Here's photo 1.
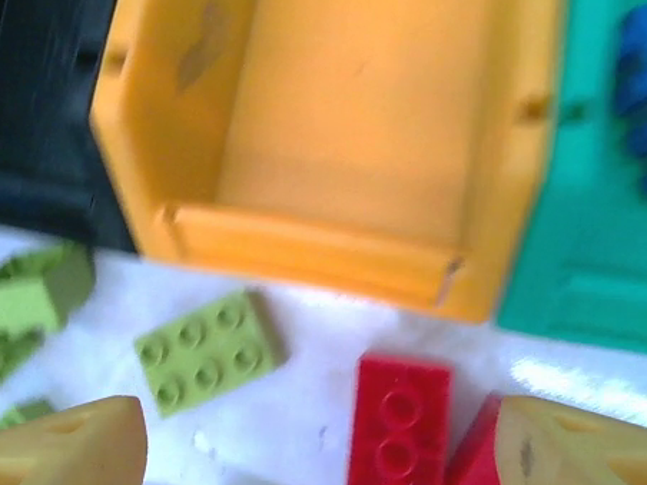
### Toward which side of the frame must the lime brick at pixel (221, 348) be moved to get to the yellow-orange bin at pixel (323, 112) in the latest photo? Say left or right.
right

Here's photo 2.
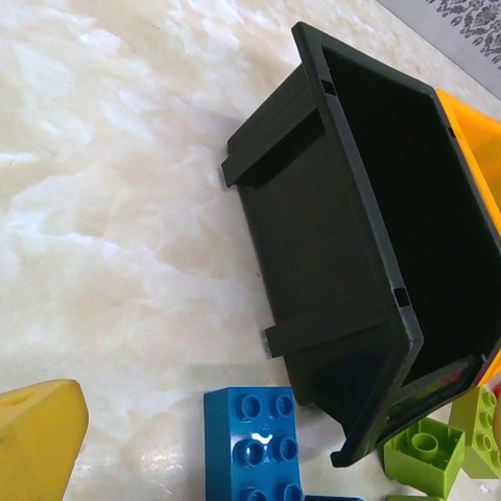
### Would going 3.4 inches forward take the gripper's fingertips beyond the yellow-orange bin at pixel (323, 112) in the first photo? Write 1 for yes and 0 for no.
0

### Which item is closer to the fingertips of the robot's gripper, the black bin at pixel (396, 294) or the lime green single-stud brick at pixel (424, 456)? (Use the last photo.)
black bin

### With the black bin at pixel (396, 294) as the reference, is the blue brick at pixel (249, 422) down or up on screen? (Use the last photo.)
down

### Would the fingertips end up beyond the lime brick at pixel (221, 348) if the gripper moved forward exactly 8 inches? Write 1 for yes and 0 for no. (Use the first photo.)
1

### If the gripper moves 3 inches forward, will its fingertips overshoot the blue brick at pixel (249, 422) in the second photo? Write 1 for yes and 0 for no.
1

